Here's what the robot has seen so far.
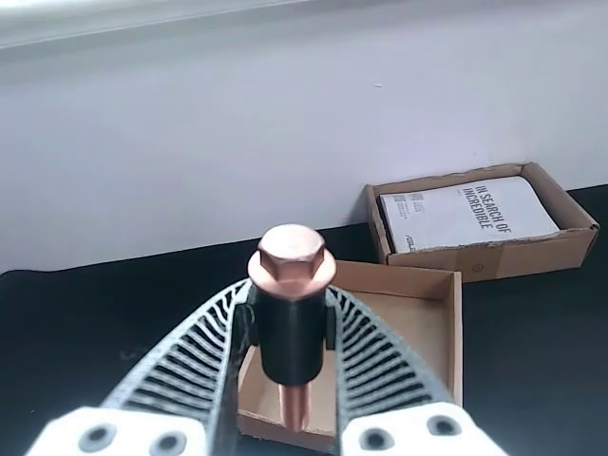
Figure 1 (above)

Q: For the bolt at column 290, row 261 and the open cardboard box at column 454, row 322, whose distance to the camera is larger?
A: the open cardboard box
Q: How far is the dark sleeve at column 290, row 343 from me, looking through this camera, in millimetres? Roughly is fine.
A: 117 mm
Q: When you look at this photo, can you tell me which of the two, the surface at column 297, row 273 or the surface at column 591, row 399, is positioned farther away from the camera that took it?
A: the surface at column 591, row 399
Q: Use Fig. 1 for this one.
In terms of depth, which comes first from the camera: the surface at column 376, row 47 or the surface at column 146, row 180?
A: the surface at column 376, row 47
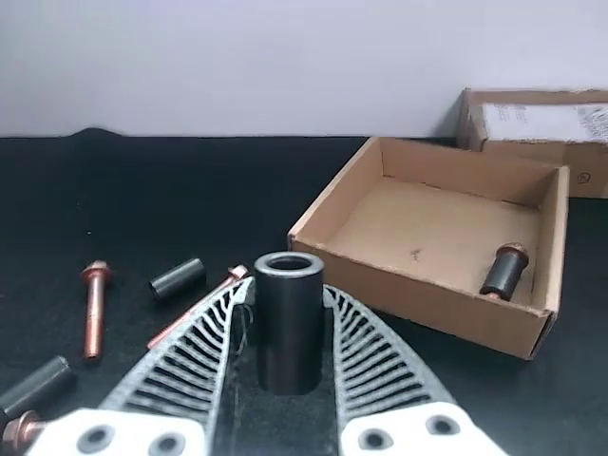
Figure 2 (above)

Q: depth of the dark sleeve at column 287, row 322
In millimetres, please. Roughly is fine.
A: 118 mm
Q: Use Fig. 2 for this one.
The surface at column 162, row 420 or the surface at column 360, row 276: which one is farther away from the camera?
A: the surface at column 360, row 276
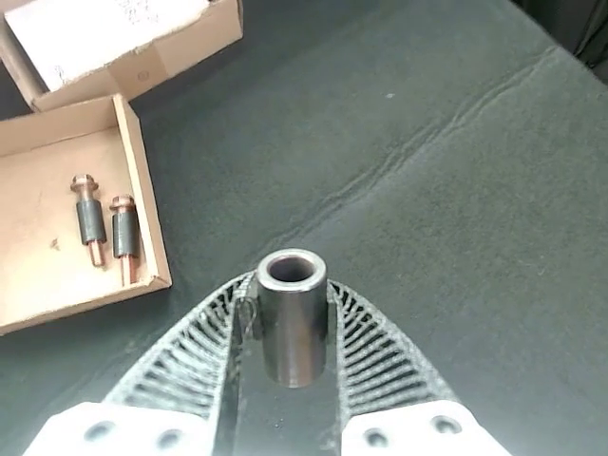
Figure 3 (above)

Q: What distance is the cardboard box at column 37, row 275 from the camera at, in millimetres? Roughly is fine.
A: 334 mm
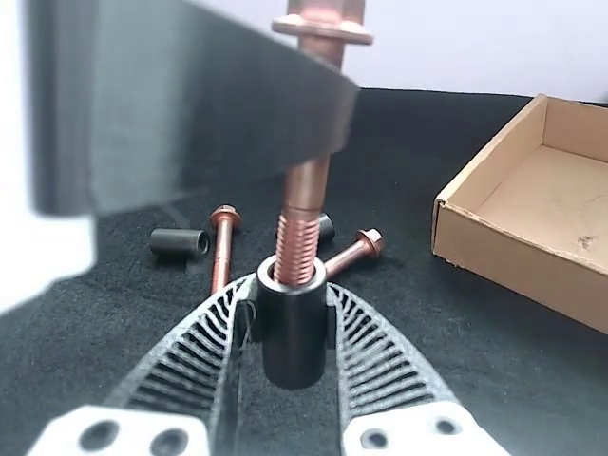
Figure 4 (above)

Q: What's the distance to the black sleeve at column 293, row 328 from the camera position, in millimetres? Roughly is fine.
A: 110 mm
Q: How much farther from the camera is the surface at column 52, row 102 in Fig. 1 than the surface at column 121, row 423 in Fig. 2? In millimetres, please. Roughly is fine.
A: 316 mm
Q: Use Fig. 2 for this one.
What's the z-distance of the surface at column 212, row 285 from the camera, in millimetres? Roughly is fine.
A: 297 mm
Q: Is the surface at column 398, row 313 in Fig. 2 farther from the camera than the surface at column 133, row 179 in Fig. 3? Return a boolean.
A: false
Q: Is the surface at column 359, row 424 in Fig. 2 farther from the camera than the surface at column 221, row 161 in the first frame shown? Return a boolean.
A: false
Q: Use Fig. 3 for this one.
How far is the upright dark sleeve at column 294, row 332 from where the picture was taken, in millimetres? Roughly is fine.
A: 119 mm
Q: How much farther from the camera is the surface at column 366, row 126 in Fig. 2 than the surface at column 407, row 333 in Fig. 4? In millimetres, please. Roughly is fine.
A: 235 mm
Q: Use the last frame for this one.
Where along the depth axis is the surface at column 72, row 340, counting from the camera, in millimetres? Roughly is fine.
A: 243 mm
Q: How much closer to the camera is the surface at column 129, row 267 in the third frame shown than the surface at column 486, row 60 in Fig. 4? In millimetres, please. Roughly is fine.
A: 62 mm
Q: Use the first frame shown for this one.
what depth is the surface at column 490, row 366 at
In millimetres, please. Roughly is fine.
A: 337 mm
